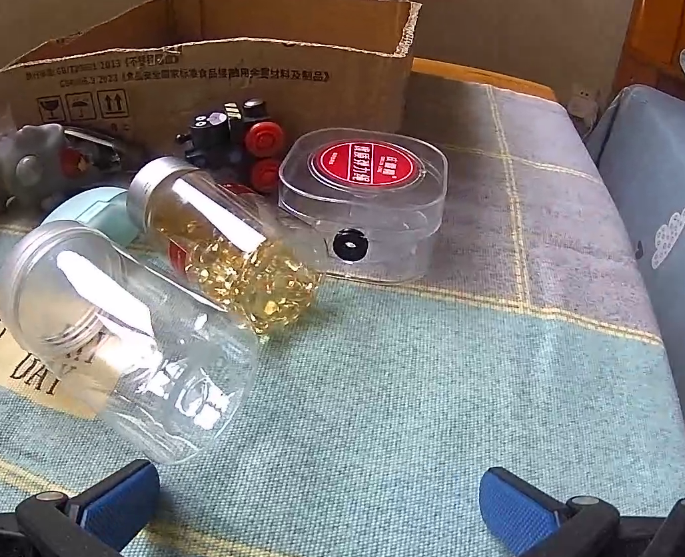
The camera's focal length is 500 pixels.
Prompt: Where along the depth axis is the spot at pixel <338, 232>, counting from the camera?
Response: 20.2 centimeters

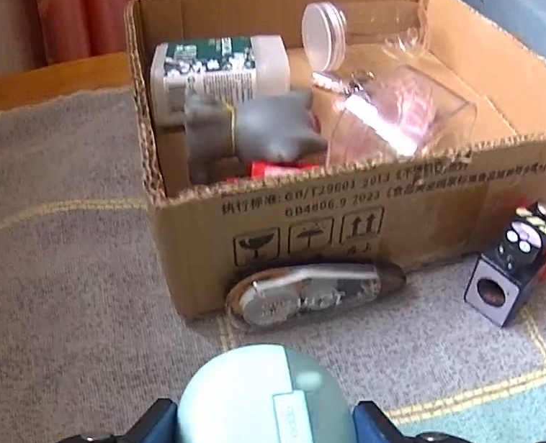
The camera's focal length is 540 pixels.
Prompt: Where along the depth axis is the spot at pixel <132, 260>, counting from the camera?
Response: 27.2 centimeters

